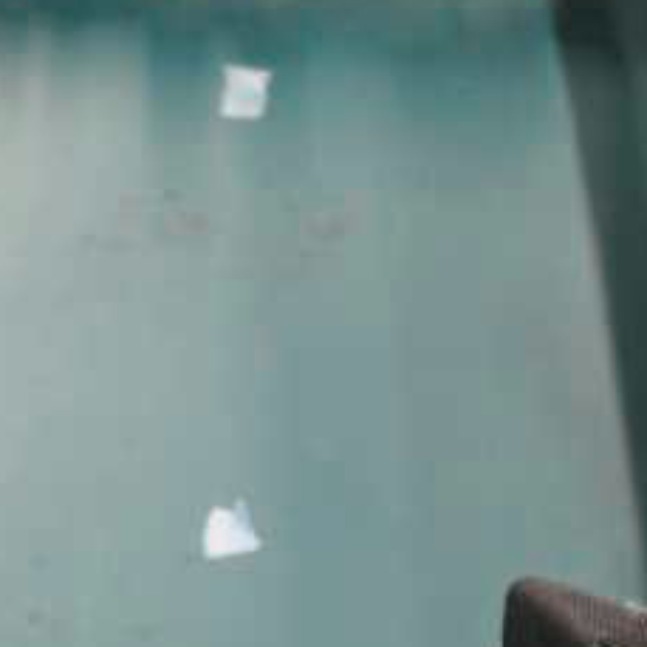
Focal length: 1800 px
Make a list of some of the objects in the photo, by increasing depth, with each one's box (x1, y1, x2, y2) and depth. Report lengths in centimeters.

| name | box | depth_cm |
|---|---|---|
| white tape piece | [201, 500, 263, 559] | 32.1 |
| white tape piece | [220, 65, 271, 121] | 39.6 |

